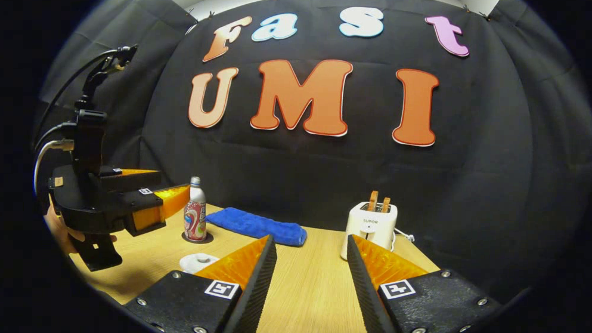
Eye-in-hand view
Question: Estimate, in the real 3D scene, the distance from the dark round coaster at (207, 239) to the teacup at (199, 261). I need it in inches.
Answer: 10.0 inches

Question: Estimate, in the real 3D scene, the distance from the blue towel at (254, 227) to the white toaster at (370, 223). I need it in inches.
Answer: 16.5 inches

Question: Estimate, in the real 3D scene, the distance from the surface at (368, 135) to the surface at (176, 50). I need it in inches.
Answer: 61.3 inches

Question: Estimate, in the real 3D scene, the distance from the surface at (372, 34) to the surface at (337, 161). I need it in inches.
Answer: 24.3 inches

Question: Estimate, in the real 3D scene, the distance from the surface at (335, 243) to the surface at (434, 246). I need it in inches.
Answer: 15.6 inches

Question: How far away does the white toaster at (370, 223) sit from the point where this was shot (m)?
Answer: 0.412 metres

